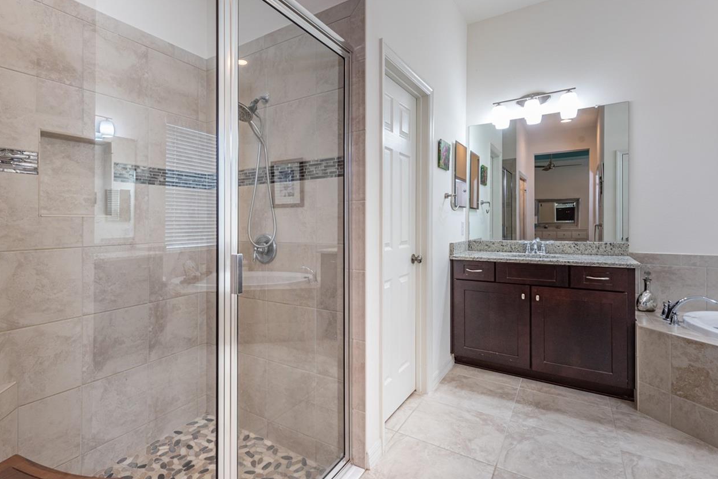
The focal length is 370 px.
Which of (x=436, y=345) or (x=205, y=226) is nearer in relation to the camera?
(x=205, y=226)

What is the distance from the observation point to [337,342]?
70.5 inches

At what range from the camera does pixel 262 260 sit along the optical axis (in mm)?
1347

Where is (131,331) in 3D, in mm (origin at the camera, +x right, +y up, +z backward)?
(-826, -330, -1268)

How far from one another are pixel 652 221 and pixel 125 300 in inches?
136

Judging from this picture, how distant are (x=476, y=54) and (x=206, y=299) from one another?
3436 mm

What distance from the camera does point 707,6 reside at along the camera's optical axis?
277 cm

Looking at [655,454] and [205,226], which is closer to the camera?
[205,226]

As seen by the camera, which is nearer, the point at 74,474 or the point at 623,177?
the point at 74,474

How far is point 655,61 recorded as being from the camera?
9.62ft

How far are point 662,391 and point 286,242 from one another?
94.8 inches

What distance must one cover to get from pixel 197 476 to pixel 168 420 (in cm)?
20

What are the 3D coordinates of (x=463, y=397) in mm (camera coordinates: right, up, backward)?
(675, -1049, -2637)

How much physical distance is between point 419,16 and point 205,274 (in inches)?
86.3

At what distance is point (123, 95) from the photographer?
1.24 m

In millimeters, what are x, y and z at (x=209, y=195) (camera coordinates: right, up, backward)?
(-491, 144, -1146)

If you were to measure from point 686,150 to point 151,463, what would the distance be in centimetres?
368

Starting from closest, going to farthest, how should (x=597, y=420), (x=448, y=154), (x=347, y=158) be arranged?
(x=347, y=158), (x=597, y=420), (x=448, y=154)

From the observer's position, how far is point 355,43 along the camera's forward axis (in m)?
1.75

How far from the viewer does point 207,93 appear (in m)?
1.14

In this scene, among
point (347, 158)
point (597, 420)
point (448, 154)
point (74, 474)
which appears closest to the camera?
point (74, 474)

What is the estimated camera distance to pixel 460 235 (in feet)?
10.9

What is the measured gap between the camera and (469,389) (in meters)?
2.76
